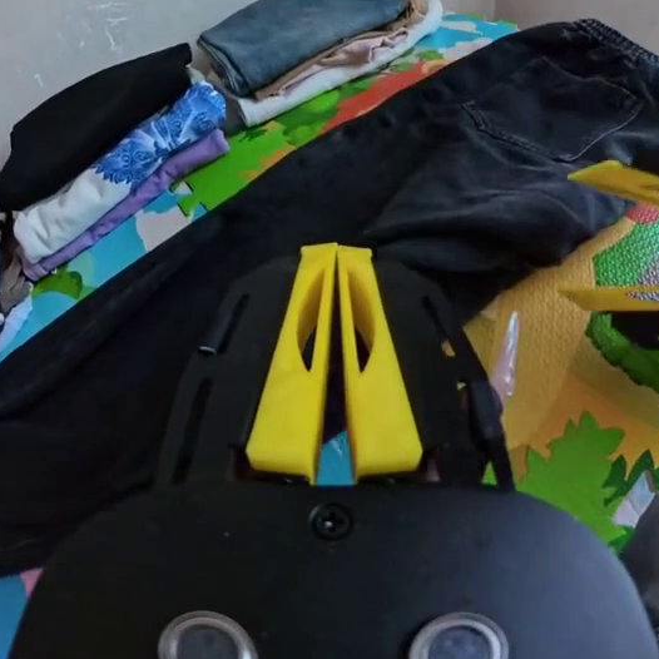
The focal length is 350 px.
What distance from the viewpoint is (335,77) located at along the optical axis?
594 mm

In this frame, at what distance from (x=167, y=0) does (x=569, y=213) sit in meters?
1.04

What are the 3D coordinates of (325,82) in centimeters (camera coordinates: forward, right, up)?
(59.6, -1.2, 49.6)

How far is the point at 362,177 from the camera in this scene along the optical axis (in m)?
0.43

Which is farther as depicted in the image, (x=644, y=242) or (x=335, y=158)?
(x=335, y=158)

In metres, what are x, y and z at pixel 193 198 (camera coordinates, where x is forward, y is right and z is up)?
(0.561, -0.242, 0.219)

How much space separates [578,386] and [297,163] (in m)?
0.44

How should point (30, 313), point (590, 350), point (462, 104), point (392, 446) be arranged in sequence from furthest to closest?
point (30, 313) → point (462, 104) → point (590, 350) → point (392, 446)

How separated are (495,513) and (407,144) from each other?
0.49 metres

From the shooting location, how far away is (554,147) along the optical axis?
13.76 inches

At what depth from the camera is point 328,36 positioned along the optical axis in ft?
1.76

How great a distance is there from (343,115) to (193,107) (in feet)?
0.91

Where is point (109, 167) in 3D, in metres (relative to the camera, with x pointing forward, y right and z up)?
(0.485, -0.379, 0.253)

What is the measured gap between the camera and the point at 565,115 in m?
0.37

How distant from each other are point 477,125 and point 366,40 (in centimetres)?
37.6

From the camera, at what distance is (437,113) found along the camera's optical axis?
0.44m

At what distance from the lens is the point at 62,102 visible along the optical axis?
1.726ft

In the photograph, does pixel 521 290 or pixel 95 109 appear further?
pixel 95 109

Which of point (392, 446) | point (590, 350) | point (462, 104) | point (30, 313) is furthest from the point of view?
point (30, 313)

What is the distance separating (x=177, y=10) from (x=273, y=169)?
0.71m

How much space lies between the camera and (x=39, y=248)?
0.50 m

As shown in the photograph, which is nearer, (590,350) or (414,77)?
(590,350)

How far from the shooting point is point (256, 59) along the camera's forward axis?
0.54 m
